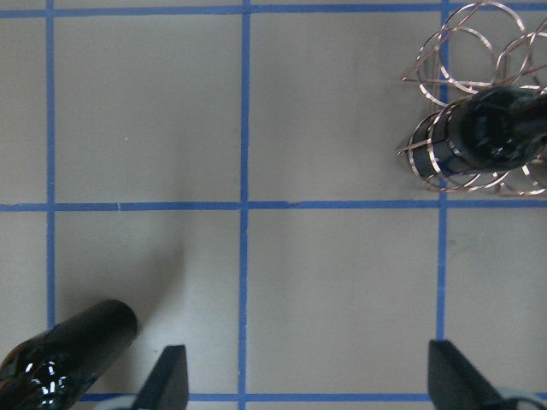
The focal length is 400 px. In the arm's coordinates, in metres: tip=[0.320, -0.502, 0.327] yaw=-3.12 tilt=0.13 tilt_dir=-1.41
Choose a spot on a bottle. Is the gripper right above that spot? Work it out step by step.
Bottle: pixel (48, 371)
Where the gripper would land: (291, 261)
Offset right in the image ~ -0.208 m
Offset up in the image ~ -0.071 m
Image right, in the arm's axes = (cos(yaw), sin(yaw)) = (cos(-3.12), sin(-3.12)) = (-1.000, -0.022)
Image up, in the arm's axes = (-sin(yaw), cos(yaw)) = (0.022, -1.000)
Move = offset right * image right + offset up * image up = -0.208 * (-1.000, -0.022) + (-0.071) * (0.022, -1.000) = (0.206, 0.076) m
New position = tip + move = (0.320, -0.502) + (0.206, 0.076) = (0.526, -0.426) m
Length of the move = sqrt(0.206**2 + 0.076**2) = 0.220 m
Lined up (within 0.02 m)? 0.220 >= 0.02, so no
